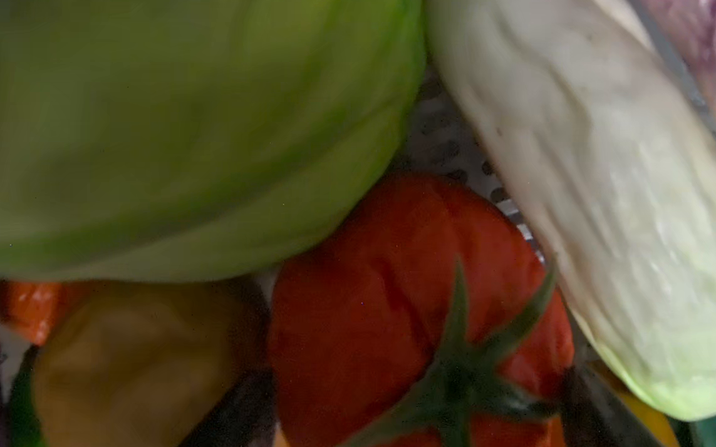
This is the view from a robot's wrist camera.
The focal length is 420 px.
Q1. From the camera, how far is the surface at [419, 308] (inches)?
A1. Approximately 3.2 inches

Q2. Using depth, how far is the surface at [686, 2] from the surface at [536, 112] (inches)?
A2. Approximately 1.2 inches

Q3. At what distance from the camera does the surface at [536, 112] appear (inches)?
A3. Approximately 3.0 inches

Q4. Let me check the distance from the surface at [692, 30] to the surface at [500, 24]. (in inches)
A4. Approximately 1.3 inches

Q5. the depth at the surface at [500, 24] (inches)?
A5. Approximately 2.9 inches

